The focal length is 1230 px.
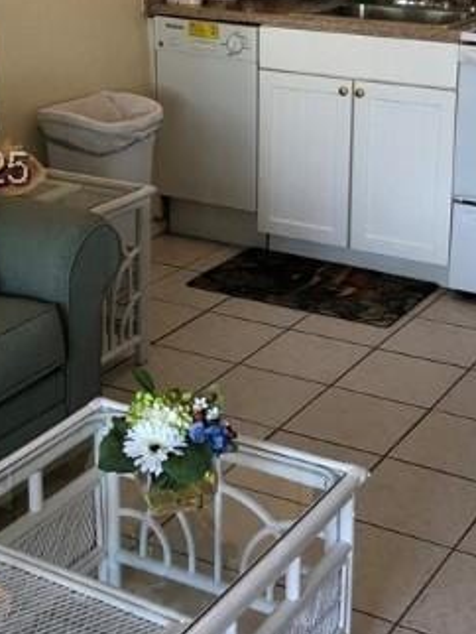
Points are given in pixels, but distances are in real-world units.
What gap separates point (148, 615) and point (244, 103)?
2.73m

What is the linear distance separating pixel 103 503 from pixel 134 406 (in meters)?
0.38

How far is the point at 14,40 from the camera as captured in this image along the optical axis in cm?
381

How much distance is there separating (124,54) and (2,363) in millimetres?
1997

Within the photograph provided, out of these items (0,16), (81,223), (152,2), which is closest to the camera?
(81,223)

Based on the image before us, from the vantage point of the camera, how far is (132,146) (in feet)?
13.2

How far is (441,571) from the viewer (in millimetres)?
2655

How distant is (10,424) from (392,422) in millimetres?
1055

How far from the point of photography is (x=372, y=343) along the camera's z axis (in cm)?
376

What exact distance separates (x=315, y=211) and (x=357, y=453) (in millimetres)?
1374

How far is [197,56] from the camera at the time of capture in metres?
4.38

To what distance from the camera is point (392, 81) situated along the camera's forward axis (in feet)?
13.0

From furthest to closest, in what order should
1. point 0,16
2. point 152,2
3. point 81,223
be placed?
point 152,2
point 0,16
point 81,223

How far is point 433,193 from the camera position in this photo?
401 centimetres

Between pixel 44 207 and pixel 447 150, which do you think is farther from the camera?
pixel 447 150

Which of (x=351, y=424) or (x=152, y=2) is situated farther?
(x=152, y=2)

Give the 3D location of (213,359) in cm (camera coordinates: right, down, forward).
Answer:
(-7, 12, 364)

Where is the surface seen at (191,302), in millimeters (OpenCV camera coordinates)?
(-151, -52, 4083)

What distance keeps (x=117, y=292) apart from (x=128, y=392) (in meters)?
0.28

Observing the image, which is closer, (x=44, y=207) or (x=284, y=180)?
(x=44, y=207)

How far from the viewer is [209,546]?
2.64 m

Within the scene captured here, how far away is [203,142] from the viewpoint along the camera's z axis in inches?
176

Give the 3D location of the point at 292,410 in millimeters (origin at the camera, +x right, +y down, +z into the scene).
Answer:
(147, 247, 3338)
